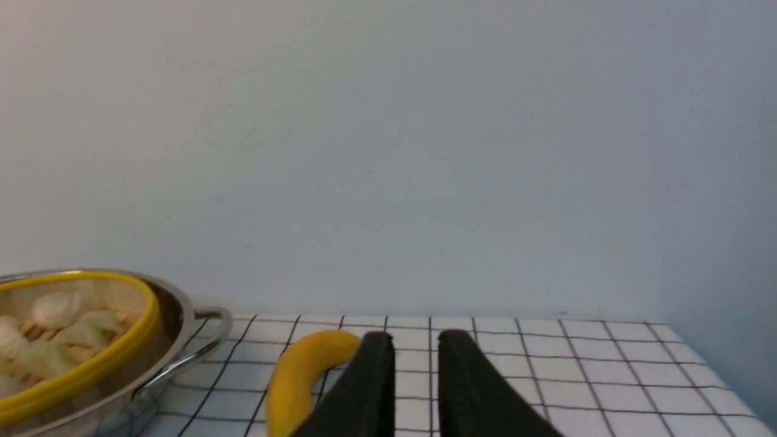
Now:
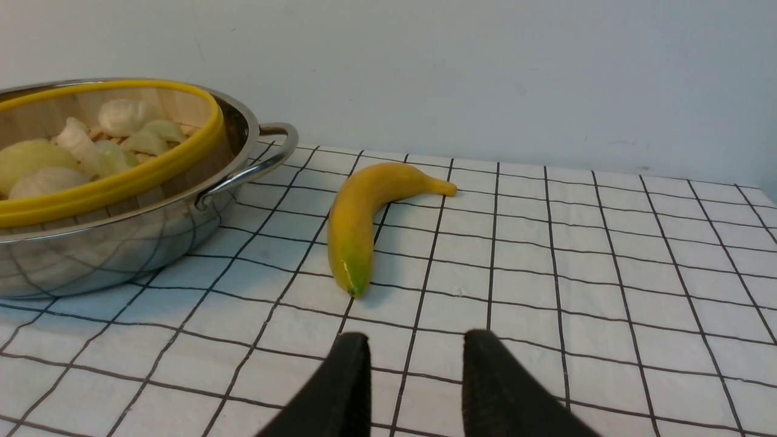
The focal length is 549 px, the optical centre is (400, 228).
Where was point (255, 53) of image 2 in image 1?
[192, 234]
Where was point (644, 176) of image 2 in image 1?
[563, 320]
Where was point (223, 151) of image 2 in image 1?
[159, 337]
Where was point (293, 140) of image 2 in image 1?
[227, 324]
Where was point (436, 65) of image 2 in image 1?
[364, 234]
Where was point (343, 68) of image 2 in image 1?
[278, 242]
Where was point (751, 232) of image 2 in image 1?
[665, 369]
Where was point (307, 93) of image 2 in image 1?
[244, 266]
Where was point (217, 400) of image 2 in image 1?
out of view
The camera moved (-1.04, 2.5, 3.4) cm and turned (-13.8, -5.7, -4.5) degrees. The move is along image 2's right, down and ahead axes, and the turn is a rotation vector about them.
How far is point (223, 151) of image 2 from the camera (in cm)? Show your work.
In image 1: (159, 337)
Lens distortion: small
With the camera's turn undone = (159, 337) rotated by (13.8, 5.7, 4.5) degrees = (222, 186)
Shift in y = 186 − 151 = 35 px
Pixels from centre = 186 − 228 = -42 px
Depth = (focal length × move down − pixels from centre × move ahead) / shift = (549 × 2.5 − (-42) × 3.4) / 35 = (1372.5 − (-142.8)) / 35 = 1515.3 / 35 = 43.3 cm
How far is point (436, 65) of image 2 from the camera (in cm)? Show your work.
In image 1: (364, 234)
Lens distortion: small
With the camera's turn undone = (364, 234) rotated by (13.8, 5.7, 4.5) degrees = (424, 99)
Shift in y = 99 − 65 = 34 px
Pixels from centre = 99 − 228 = -129 px
Depth = (focal length × move down − pixels from centre × move ahead) / shift = (549 × 2.5 − (-129) × 3.4) / 34 = (1372.5 − (-438.6)) / 34 = 1811.1 / 34 = 53.3 cm
